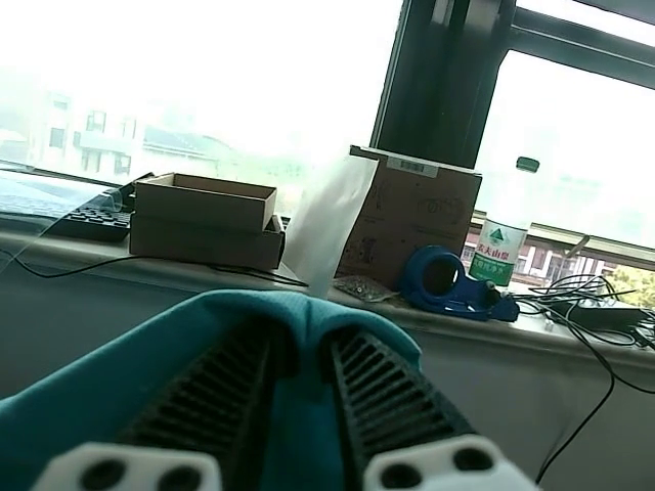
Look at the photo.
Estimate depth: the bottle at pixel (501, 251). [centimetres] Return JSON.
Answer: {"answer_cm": 60.1}
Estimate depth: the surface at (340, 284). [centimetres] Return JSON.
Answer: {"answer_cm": 55.8}
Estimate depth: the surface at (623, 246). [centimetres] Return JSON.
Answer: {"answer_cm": 85.3}
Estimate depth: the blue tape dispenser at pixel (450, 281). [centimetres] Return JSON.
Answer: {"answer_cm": 58.0}
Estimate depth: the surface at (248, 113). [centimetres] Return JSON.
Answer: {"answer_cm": 75.9}
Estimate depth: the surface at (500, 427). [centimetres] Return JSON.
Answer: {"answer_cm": 58.0}
